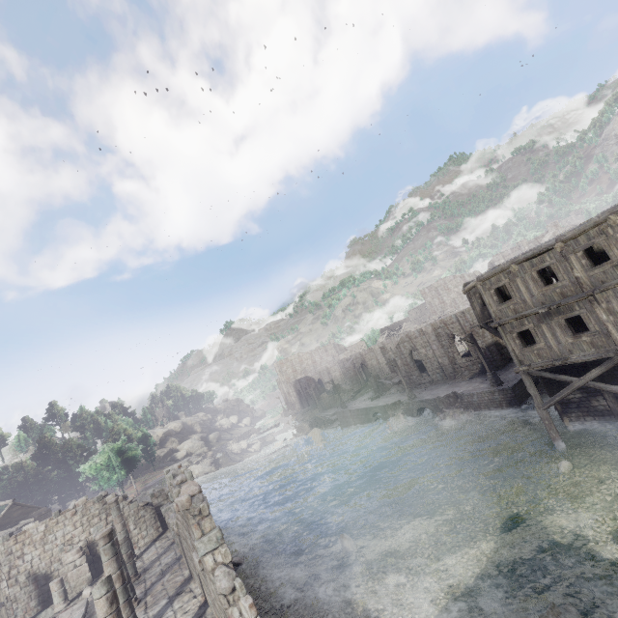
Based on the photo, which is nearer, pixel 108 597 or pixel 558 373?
pixel 108 597

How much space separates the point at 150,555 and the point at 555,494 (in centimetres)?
2283

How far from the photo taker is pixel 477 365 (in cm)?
3216

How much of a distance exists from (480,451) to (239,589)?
1838 cm

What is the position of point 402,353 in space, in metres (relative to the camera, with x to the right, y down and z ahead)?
(12.25, 5.90, 40.62)

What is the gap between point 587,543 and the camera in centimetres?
1116

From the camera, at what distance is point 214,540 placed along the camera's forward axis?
29.6ft

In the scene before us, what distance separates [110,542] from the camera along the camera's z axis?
1158 cm

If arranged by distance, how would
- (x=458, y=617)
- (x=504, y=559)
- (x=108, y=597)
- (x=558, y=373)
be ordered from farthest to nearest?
(x=558, y=373) > (x=504, y=559) > (x=458, y=617) > (x=108, y=597)

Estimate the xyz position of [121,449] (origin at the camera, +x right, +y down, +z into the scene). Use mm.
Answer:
(-33411, 24994, 54969)

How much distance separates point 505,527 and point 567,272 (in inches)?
479

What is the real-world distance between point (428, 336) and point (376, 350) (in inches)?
1088

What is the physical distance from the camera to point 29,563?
18.9 meters

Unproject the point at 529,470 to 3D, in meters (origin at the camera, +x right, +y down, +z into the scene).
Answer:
(11.85, 8.69, 16.59)

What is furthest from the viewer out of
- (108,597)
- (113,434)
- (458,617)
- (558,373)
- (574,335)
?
(113,434)

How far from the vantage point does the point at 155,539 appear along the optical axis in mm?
21453

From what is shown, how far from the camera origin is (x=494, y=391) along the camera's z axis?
82.0 feet

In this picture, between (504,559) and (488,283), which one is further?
(488,283)

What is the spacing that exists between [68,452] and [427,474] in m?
73.9

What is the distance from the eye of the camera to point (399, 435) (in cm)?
3075

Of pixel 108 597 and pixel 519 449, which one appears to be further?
pixel 519 449

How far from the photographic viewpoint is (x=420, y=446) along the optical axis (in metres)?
25.9

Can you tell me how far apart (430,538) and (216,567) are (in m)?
11.2
